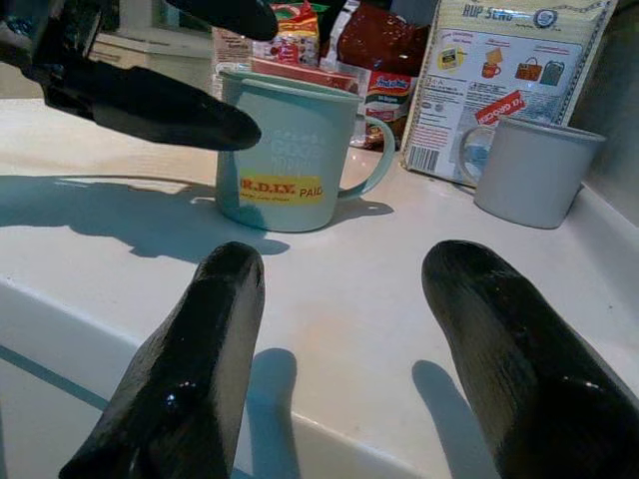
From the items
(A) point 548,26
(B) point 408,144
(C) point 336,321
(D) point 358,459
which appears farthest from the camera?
(B) point 408,144

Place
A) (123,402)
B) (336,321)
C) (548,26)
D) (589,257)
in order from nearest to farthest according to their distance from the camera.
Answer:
1. (123,402)
2. (336,321)
3. (589,257)
4. (548,26)

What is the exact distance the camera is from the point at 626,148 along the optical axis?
321 millimetres

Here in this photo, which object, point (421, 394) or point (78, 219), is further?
point (78, 219)

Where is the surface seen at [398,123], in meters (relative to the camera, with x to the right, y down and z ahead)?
(0.104, -0.146, 0.518)

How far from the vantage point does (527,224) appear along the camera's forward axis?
339 millimetres

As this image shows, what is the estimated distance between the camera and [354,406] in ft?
0.412

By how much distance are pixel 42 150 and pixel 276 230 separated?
7.46 inches

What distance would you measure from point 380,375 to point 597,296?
6.69 inches

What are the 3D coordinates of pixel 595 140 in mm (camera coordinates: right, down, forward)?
(217, -75, 310)

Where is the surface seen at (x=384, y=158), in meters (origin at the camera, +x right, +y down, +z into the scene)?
(0.048, -0.056, 0.288)

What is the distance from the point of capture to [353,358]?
0.146 m

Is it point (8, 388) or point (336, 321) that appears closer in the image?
point (336, 321)

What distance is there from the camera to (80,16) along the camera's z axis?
14.0 cm

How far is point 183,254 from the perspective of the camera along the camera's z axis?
190 millimetres

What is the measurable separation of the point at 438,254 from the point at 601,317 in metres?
0.167

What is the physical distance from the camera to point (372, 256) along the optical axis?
9.00 inches

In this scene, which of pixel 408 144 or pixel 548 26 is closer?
pixel 548 26

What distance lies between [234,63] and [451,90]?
0.999ft

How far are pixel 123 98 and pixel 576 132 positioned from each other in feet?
1.229

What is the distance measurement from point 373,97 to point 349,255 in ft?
1.082

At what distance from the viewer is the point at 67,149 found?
299 millimetres

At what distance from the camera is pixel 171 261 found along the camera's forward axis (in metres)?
0.183
